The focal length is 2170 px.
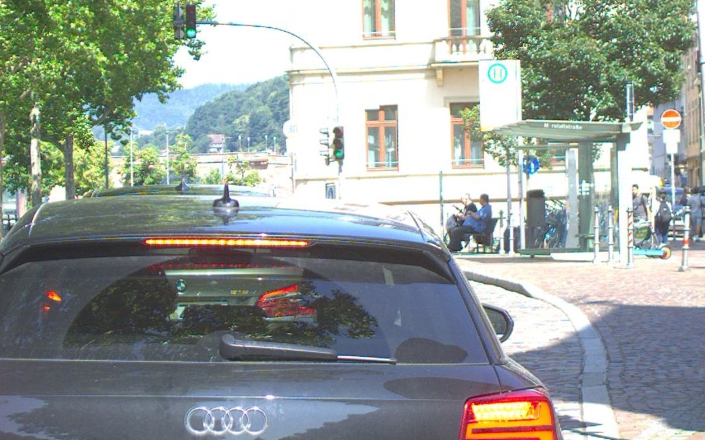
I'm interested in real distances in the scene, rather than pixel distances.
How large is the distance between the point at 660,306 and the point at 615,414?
10.0 metres

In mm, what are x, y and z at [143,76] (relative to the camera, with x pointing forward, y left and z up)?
(79054, 7637, 5213)

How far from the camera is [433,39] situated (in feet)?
226

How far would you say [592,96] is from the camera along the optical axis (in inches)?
1712

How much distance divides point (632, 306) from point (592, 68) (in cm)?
1926

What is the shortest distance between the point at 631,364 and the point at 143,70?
206 ft

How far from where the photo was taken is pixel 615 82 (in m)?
43.4

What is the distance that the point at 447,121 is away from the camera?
6896 centimetres

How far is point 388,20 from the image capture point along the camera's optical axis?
6935 cm

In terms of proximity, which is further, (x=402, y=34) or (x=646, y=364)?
(x=402, y=34)

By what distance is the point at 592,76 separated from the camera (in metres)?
43.5

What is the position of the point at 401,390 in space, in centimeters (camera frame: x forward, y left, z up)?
(495, -11, -38)

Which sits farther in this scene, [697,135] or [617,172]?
[697,135]

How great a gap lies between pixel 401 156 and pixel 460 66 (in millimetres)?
3469

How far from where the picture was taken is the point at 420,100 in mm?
69010

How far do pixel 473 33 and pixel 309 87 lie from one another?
5.47 metres

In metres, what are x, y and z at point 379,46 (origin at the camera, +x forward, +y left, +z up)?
(69.08, -0.86, 5.47)

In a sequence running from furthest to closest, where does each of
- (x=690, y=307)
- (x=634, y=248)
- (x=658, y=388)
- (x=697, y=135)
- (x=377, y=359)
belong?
(x=697, y=135)
(x=634, y=248)
(x=690, y=307)
(x=658, y=388)
(x=377, y=359)

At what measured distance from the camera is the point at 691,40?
1737 inches

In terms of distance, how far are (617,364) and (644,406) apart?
3.27m

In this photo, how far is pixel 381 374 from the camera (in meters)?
5.03

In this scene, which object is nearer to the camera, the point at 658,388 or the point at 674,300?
the point at 658,388

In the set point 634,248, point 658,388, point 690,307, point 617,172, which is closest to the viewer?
point 658,388
